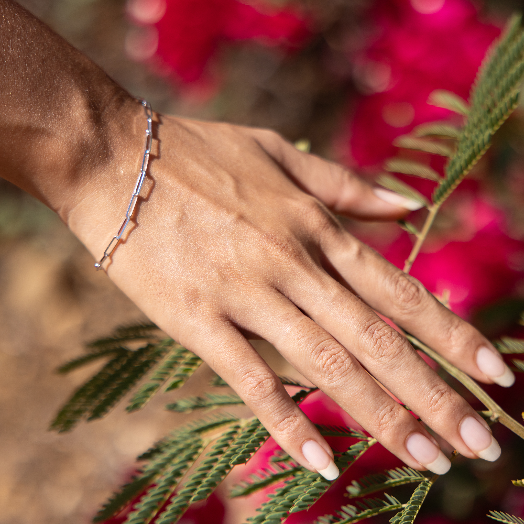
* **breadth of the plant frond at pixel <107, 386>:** 0.5 in
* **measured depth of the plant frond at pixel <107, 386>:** 10.3 in
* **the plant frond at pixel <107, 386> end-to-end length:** 2.1 in
